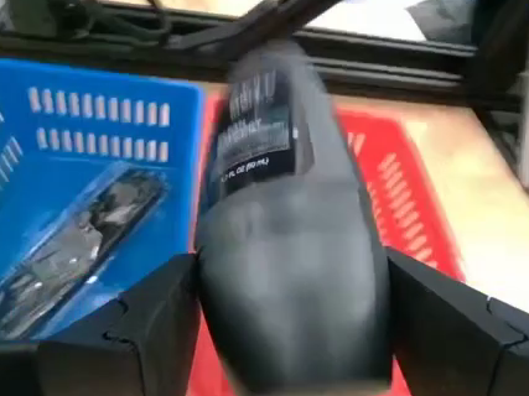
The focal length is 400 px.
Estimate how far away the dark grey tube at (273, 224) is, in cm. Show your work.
Physical span ≈ 4.1 cm
Endpoints: (199, 232), (372, 215)
Span in the image = √((372 − 199)² + (232 − 215)²) = 174 px
Distance from the camera = focal length × physical span ÷ span in the image = 400 × 4.1 ÷ 174 = 9.4 cm
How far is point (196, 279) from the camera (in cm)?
9.3
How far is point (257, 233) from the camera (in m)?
0.089
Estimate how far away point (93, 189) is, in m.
0.221
